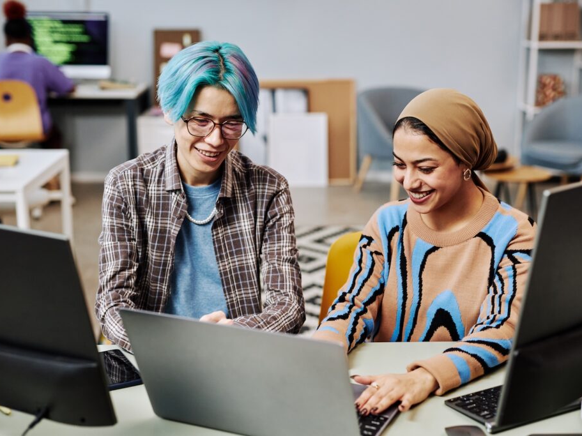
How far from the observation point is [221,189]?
5.82 ft

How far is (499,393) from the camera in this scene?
4.36 ft

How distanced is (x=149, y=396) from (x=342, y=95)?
192 inches

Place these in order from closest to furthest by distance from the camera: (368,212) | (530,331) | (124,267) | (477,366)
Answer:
(530,331) → (477,366) → (124,267) → (368,212)

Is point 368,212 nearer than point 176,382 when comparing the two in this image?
No

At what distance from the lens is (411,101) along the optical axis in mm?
1614

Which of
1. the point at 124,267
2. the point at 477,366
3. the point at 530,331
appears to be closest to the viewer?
the point at 530,331

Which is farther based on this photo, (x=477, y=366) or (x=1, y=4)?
(x=1, y=4)

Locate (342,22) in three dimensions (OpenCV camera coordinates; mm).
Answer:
(393, -1501, 5805)

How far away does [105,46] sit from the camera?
18.9ft

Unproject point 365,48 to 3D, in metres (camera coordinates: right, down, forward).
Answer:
(0.58, -1.32, 5.86)

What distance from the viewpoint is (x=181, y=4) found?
19.1ft

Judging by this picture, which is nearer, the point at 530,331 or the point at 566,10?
the point at 530,331

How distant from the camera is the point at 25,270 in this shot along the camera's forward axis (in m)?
1.03

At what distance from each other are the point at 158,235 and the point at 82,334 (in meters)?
0.73

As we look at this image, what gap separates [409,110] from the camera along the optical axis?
1565 mm

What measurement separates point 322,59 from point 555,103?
70.7 inches

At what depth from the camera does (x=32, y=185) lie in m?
3.19

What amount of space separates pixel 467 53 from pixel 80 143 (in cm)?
311

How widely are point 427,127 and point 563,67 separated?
4.69 m

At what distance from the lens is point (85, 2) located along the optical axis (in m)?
5.76

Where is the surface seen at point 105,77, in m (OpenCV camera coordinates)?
(-1.42, -1.08, 5.83)

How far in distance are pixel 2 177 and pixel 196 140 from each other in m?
1.81
